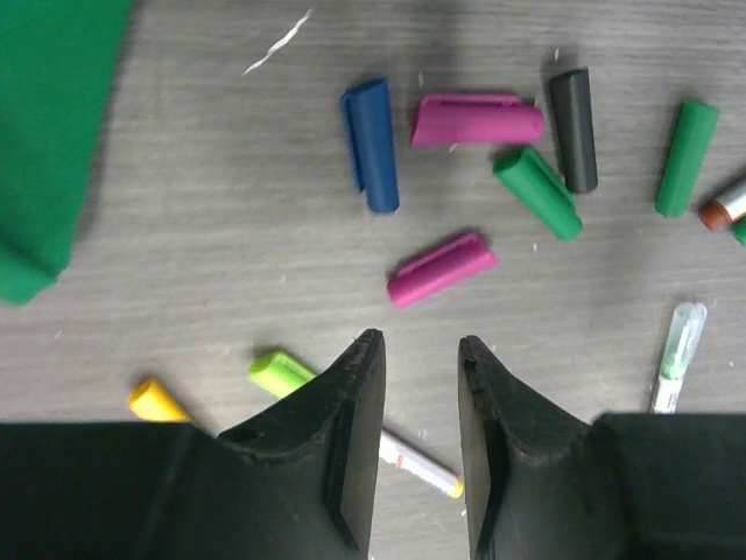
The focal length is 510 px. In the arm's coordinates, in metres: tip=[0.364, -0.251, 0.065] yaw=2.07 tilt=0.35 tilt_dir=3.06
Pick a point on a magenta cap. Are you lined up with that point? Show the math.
Magenta cap: at (459, 117)
Where the gripper would land: (395, 261)
Gap right in the image ≈ 0.020 m
Gap up in the image ≈ 0.055 m
Image right, in the arm's axes = (cos(yaw), sin(yaw)) = (cos(2.07), sin(2.07)) = (-0.479, 0.878)
Image up, in the arm's axes = (-sin(yaw), cos(yaw)) = (-0.878, -0.479)
Move = gap right × image right + gap up × image up = 0.020 × (-0.479, 0.878) + 0.055 × (-0.878, -0.479) = (-0.058, -0.009) m
Target = tip + move = (0.364, -0.251) + (-0.058, -0.009) = (0.306, -0.260) m
Distance to move = √((-0.058)² + (-0.009)²) = 0.059 m
Lined up (within 0.02 m)? 0.059 ≥ 0.02, so no
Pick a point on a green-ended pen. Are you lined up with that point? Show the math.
Green-ended pen: at (690, 312)
Where the gripper would land: (395, 261)
Gap right in the image ≈ 0.133 m
Gap up in the image ≈ -0.038 m
Image right, in the arm's axes = (cos(yaw), sin(yaw)) = (cos(2.07), sin(2.07)) = (-0.479, 0.878)
Image up, in the arm's axes = (-sin(yaw), cos(yaw)) = (-0.878, -0.479)
Move = gap right × image right + gap up × image up = 0.133 × (-0.479, 0.878) + (-0.038) × (-0.878, -0.479) = (-0.030, 0.135) m
Target = tip + move = (0.364, -0.251) + (-0.030, 0.135) = (0.334, -0.116) m
Distance to move = √((-0.030)² + 0.135²) = 0.138 m
Lined up (within 0.02 m)? 0.138 ≥ 0.02, so no
